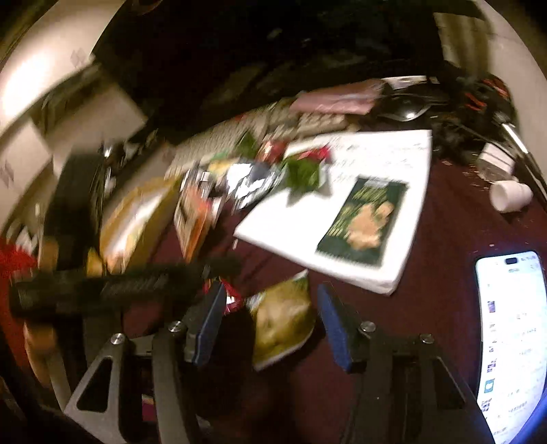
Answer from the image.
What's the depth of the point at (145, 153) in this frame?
40.7 inches, roughly.
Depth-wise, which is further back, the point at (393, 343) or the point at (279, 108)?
I'd go with the point at (279, 108).
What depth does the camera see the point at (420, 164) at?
5.9 inches or so.
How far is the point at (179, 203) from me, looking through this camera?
About 10.4 inches.
